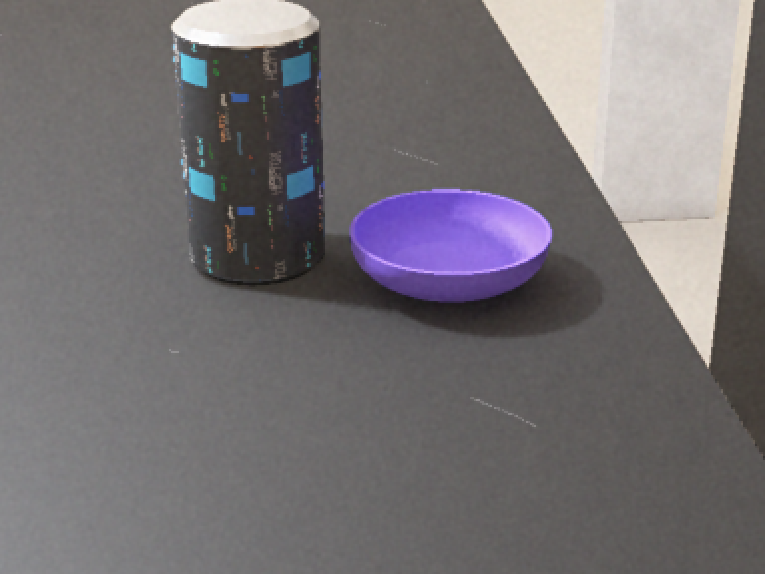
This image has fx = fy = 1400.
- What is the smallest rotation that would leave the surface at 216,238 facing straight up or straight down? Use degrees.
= 90
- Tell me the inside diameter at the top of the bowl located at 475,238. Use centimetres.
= 9.1
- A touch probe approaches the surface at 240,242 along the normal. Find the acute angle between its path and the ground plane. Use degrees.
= 0
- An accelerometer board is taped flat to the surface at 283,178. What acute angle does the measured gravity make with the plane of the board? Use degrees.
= 0
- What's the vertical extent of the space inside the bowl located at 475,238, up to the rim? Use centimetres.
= 2.1
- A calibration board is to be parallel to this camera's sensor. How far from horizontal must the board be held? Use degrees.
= 63
